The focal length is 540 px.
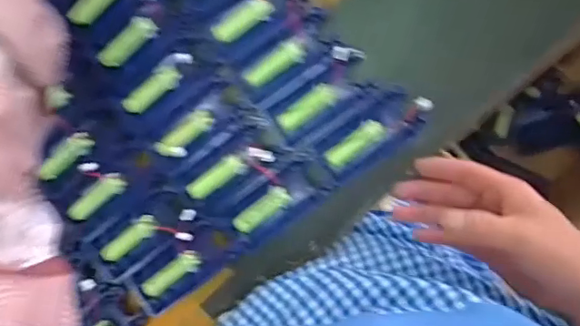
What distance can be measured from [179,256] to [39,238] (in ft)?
0.507

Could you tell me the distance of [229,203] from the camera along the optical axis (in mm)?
458

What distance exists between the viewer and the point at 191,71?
46.0cm

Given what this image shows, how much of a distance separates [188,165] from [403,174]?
0.180 meters

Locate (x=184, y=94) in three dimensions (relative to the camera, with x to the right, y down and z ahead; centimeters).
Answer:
(-8.9, -5.8, 46.2)

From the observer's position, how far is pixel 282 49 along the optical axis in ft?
1.449

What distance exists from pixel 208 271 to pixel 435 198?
0.657 ft

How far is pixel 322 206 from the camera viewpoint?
0.451m

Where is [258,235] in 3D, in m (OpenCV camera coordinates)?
(-0.026, 0.061, 0.462)

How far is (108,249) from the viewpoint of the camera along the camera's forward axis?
18.80 inches

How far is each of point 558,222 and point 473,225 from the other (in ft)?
0.193

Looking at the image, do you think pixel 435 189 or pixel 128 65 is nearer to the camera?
pixel 435 189

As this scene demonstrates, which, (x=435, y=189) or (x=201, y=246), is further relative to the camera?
(x=201, y=246)

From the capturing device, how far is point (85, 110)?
474 millimetres

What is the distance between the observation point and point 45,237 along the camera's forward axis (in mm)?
328

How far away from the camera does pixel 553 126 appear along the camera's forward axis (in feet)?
2.678

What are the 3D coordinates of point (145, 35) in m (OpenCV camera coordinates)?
(-0.122, -0.108, 0.460)

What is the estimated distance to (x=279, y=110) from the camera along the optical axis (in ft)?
1.470

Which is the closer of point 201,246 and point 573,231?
point 573,231

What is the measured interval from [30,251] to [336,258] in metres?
0.232

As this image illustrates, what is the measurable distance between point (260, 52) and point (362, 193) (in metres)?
0.143

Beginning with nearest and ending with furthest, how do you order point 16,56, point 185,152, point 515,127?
point 16,56 → point 185,152 → point 515,127

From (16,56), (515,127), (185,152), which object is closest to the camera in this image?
(16,56)
